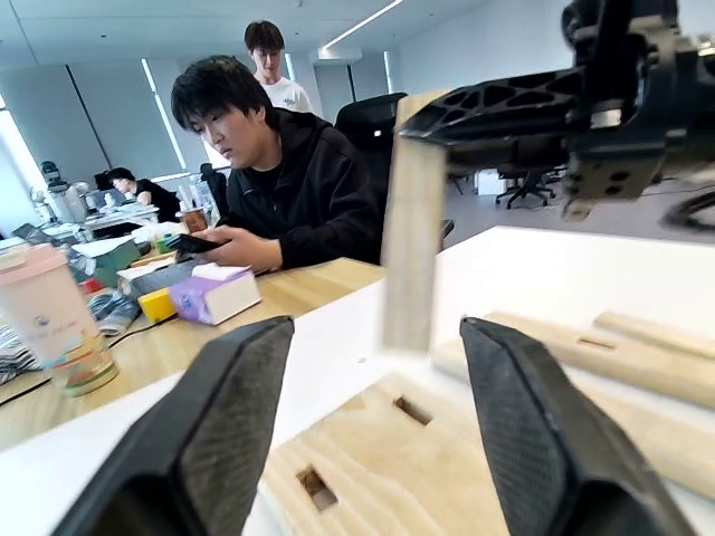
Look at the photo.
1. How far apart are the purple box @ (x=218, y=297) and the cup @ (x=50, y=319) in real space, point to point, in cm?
20.3 cm
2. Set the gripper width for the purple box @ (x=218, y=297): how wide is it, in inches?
5.7 in
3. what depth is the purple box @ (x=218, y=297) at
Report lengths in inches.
21.7 in
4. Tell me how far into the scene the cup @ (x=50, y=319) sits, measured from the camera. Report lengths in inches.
15.5 in
